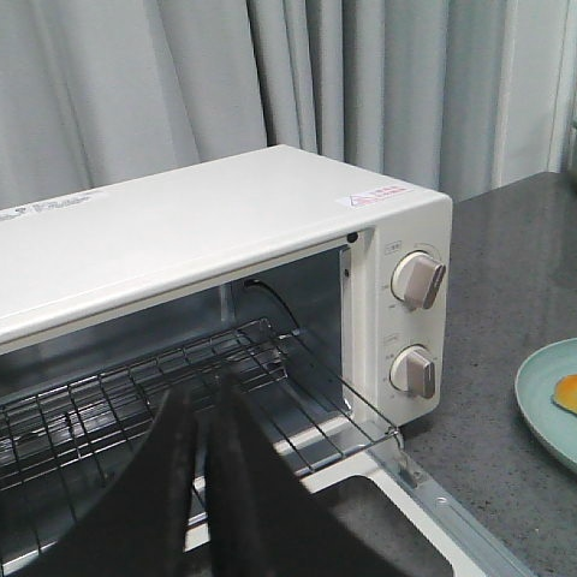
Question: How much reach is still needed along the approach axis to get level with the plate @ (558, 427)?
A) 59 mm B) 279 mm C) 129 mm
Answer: B) 279 mm

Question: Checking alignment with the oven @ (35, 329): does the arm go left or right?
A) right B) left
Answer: B) left

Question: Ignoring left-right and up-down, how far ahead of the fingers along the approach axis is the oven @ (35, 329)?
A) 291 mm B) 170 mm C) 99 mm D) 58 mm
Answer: B) 170 mm

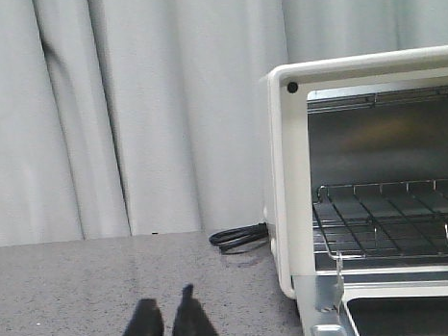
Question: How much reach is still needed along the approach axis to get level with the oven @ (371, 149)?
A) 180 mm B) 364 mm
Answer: B) 364 mm

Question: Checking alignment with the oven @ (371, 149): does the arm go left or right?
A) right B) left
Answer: A) right

